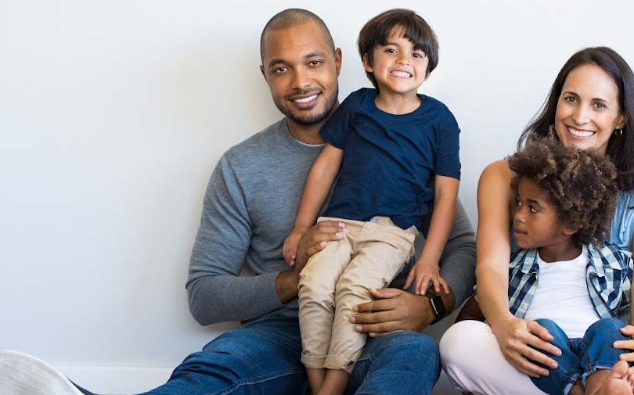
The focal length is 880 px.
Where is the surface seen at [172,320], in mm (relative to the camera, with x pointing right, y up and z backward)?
(-401, -342, -2450)

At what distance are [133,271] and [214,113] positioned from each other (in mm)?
497

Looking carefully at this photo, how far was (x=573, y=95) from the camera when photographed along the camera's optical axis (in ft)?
6.82

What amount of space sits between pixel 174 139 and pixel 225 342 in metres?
0.68

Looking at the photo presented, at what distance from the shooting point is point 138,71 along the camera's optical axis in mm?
2460

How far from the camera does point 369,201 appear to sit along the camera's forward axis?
2.15 m

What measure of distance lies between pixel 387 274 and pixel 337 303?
0.48 ft

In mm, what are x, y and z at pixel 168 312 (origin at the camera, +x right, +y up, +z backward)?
(-412, -320, -2451)

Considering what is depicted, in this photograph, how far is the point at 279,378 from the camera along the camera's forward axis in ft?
6.67

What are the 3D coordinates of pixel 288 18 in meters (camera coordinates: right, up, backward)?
(-0.07, 0.46, -2.27)

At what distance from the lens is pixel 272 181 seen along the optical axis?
7.65 feet

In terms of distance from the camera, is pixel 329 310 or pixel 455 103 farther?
pixel 455 103

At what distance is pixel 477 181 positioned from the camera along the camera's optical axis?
2.36 meters

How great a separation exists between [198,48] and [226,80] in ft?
0.38

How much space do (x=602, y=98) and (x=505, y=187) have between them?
1.00 ft

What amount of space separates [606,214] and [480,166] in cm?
55

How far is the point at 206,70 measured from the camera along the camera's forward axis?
2.45m

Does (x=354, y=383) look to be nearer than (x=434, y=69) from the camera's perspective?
Yes

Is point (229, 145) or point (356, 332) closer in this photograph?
point (356, 332)

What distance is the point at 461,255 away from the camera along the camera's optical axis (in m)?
2.22

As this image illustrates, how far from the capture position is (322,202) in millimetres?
2274
